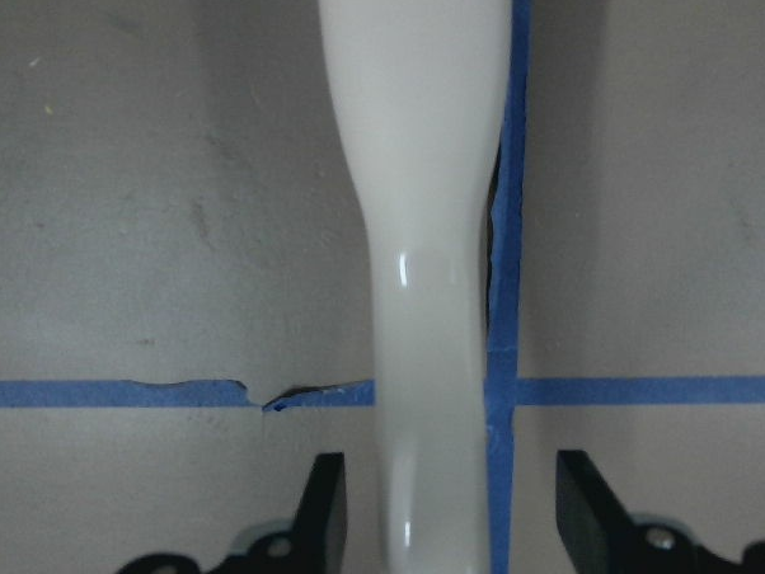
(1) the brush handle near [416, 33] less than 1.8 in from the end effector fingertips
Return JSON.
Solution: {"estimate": false}
